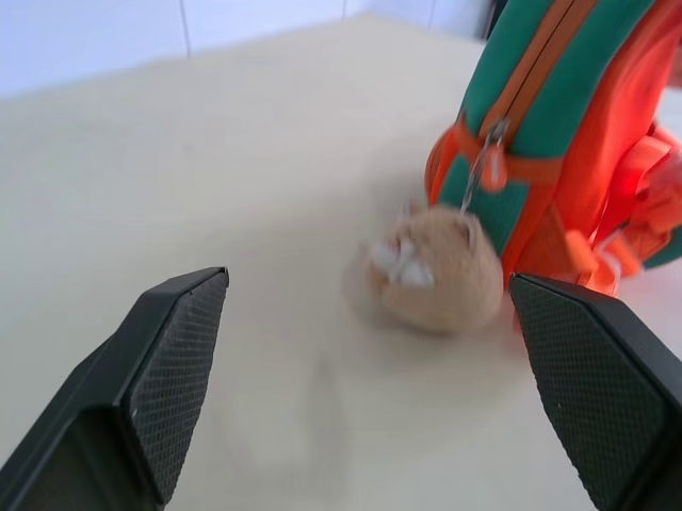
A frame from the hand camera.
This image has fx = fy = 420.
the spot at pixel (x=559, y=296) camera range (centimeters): 8.3
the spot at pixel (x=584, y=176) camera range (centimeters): 22.2
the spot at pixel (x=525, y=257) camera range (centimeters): 24.7
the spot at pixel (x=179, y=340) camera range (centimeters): 7.3
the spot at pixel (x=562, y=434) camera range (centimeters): 8.2
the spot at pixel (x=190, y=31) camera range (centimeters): 63.8
